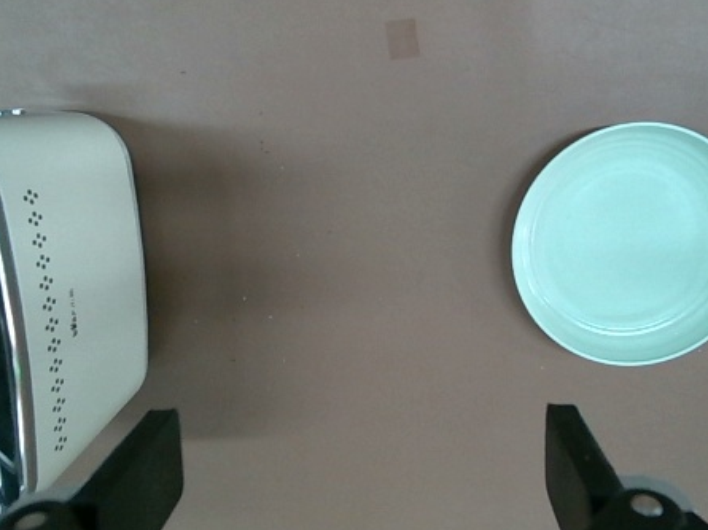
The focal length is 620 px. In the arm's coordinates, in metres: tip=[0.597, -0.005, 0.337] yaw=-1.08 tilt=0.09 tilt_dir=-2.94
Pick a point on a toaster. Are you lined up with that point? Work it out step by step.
Toaster: at (21, 293)
Spot straight below the gripper: (403, 192)
Gap right in the image: about -0.210 m
Gap up in the image: about -0.022 m
Image right, in the arm's axes = (cos(yaw), sin(yaw)) = (cos(-1.08), sin(-1.08)) = (0.471, -0.882)
Image up, in the arm's axes = (-sin(yaw), cos(yaw)) = (0.882, 0.471)
Move = gap right * image right + gap up * image up = -0.210 * (0.471, -0.882) + (-0.022) * (0.882, 0.471) = (-0.118, 0.175) m
Target = tip + move = (0.597, -0.005) + (-0.118, 0.175) = (0.479, 0.170) m
Length of the move = sqrt((-0.118)^2 + 0.175^2) = 0.211 m
Lined up (within 0.02 m)? 0.211 >= 0.02, so no
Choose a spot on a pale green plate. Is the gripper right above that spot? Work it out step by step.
Pale green plate: at (635, 252)
Spot straight below the gripper: (403, 192)
Gap right in the image: about 0.188 m
Gap up in the image: about -0.051 m
Image right, in the arm's axes = (cos(yaw), sin(yaw)) = (cos(-1.08), sin(-1.08)) = (0.471, -0.882)
Image up, in the arm's axes = (-sin(yaw), cos(yaw)) = (0.882, 0.471)
Move = gap right * image right + gap up * image up = 0.188 * (0.471, -0.882) + (-0.051) * (0.882, 0.471) = (0.044, -0.190) m
Target = tip + move = (0.597, -0.005) + (0.044, -0.190) = (0.641, -0.195) m
Length of the move = sqrt(0.044^2 + (-0.190)^2) = 0.195 m
Lined up (within 0.02 m)? 0.195 >= 0.02, so no
